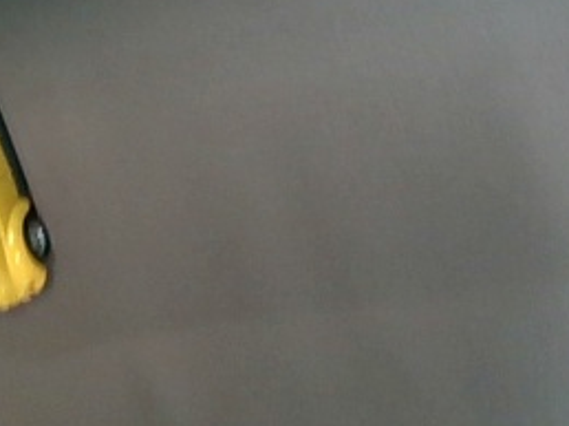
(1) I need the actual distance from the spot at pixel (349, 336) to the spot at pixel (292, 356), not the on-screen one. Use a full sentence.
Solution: From the spot at pixel (349, 336) to the spot at pixel (292, 356) it is 22 millimeters.
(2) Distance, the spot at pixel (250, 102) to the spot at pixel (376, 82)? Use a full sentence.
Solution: Measured in 3D, the distance from the spot at pixel (250, 102) to the spot at pixel (376, 82) is 43 millimeters.
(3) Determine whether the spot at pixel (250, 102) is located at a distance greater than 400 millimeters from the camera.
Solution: no
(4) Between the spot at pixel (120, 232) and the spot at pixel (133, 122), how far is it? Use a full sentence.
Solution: distance from the spot at pixel (133, 122) to the spot at pixel (120, 232) is roughly 42 millimeters
